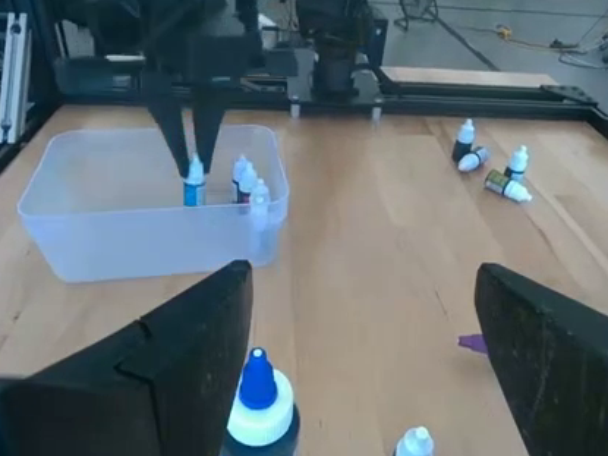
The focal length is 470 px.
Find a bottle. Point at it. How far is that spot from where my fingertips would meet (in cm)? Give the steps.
Where the fingertips would meet: pixel (369, 289), depth ~ 10.9 cm
Bottle: pixel (419, 440), depth ~ 22.7 cm
Ahead = object depth - fingertip depth = 22.7 - 10.9 = 11.8 cm
Right of the fingertips ~ 3.6 cm
Down from the fingertips ~ 9.4 cm
Distance = sqrt(ahead**2 + right**2 + down**2) = sqrt(11.8**2 + 3.6**2 + 9.4**2) = 15.5 cm
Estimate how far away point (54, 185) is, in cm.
39.6
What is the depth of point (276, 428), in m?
0.181
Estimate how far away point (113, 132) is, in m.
0.413
